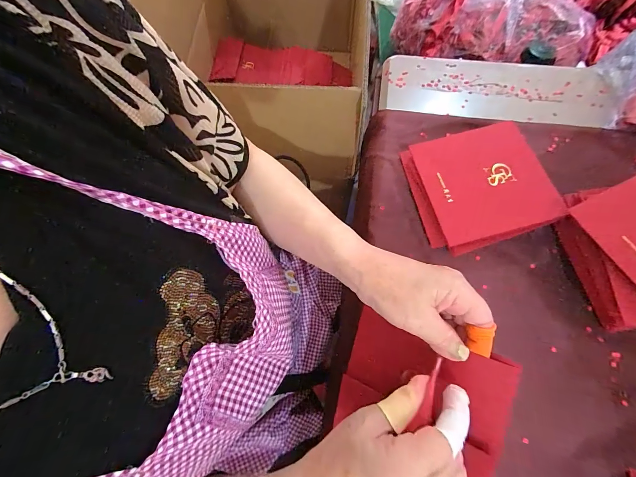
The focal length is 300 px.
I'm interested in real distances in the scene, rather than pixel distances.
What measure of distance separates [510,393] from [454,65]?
1.544ft

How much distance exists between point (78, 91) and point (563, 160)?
20.69 inches

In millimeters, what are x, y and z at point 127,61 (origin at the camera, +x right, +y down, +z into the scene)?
(-112, -104, 176)

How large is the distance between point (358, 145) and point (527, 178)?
0.231 m

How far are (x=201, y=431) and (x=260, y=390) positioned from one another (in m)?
0.060

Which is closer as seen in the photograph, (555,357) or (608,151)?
(555,357)

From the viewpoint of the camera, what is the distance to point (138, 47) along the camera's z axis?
175 millimetres

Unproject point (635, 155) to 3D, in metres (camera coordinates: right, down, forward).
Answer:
(0.424, -0.110, 0.399)

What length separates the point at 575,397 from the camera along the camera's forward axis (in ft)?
1.020

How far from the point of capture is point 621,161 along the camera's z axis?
1.310 ft

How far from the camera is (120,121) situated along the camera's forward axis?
0.163 meters

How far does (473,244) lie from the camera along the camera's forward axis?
346mm

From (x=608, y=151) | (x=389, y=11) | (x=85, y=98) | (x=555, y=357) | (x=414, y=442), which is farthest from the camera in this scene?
(x=389, y=11)

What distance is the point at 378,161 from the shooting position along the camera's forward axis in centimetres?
42.3

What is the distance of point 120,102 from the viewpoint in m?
0.162

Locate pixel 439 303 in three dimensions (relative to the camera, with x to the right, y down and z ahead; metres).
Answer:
(0.094, 0.050, 0.232)

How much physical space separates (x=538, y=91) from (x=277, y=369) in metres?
0.535

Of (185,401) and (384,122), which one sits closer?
(185,401)

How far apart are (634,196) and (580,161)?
12.4cm

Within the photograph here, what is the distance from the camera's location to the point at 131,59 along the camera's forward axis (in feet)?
0.578

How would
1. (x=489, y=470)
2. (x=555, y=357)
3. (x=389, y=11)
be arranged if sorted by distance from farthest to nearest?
(x=389, y=11) → (x=555, y=357) → (x=489, y=470)

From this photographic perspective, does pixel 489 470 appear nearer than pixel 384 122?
Yes

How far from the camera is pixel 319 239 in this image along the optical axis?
10.90 inches
